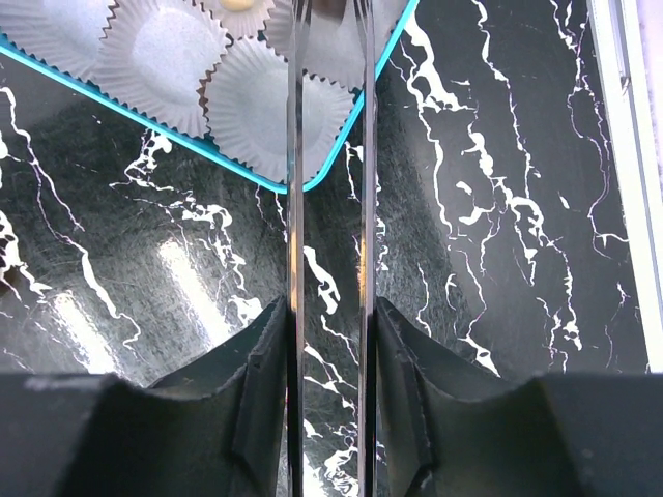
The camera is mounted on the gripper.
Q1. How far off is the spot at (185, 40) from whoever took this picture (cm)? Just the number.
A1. 22

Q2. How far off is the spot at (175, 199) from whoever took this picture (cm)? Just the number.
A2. 26

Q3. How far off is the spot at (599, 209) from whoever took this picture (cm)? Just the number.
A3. 27

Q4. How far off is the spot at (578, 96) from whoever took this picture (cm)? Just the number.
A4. 25

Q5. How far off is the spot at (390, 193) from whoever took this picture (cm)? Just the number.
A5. 26

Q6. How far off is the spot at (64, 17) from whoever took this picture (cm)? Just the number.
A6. 22

